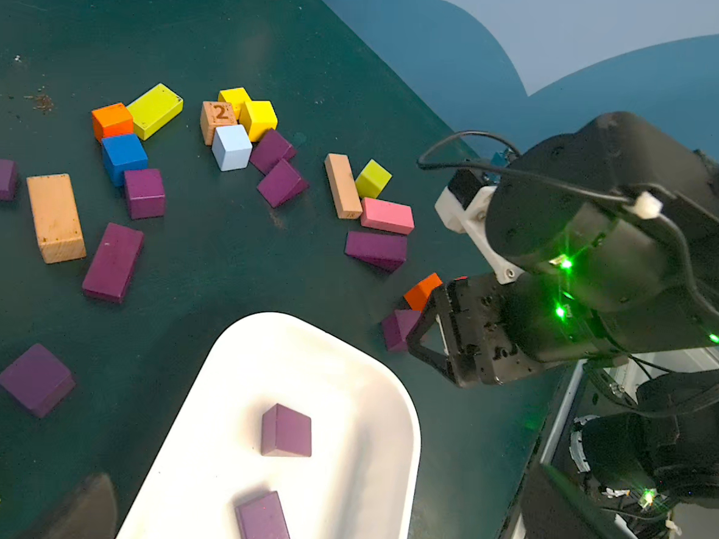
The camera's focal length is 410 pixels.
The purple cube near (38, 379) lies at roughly 10 inches from the camera.
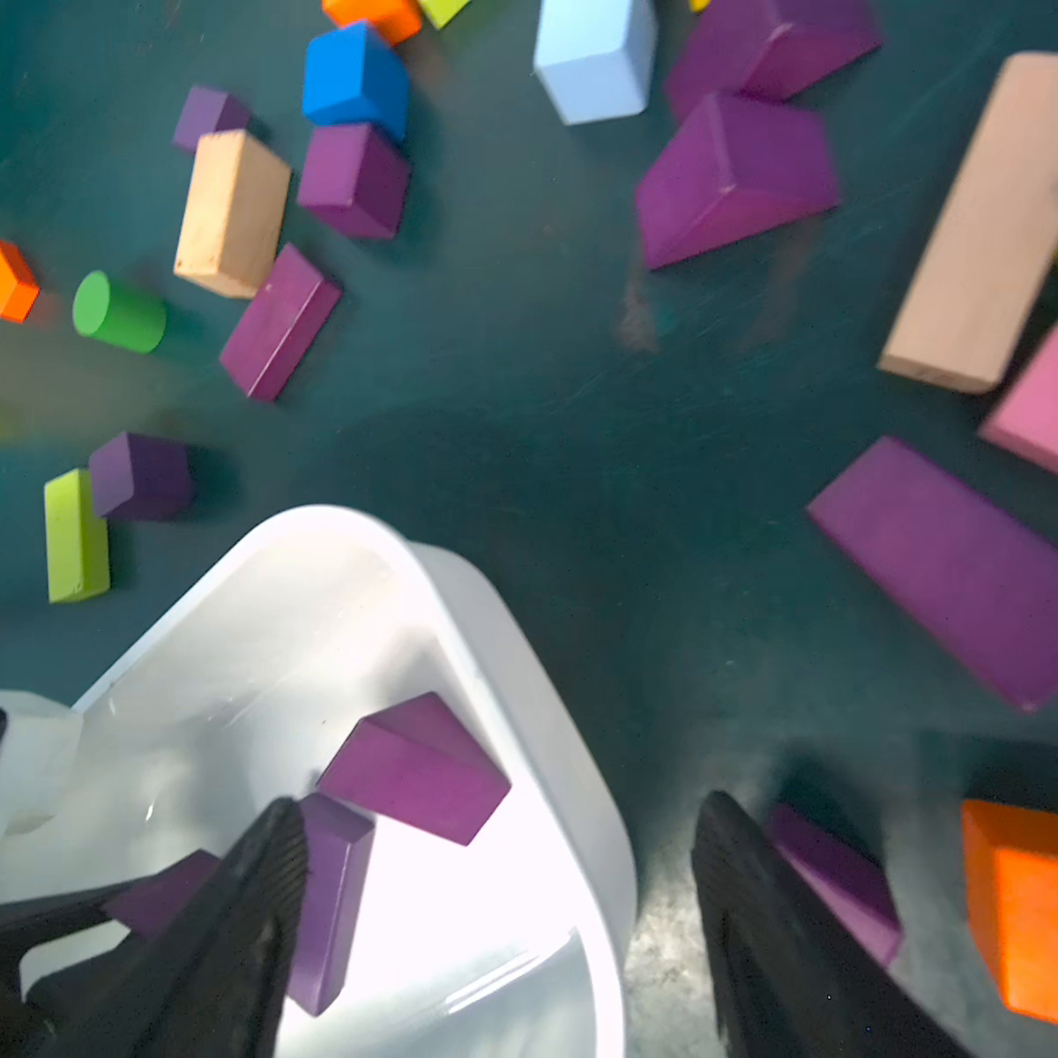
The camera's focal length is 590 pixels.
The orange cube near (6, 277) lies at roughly 14 inches from the camera.
